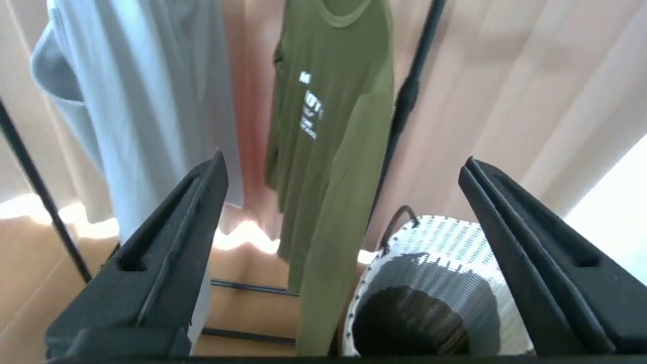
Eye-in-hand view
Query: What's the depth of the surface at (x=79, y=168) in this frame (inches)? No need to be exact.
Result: Approximately 41 inches
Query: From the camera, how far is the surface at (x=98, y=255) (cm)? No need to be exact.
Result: Approximately 104 centimeters
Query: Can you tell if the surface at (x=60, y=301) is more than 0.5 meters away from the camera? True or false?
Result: True
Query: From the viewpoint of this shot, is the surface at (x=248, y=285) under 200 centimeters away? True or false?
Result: True
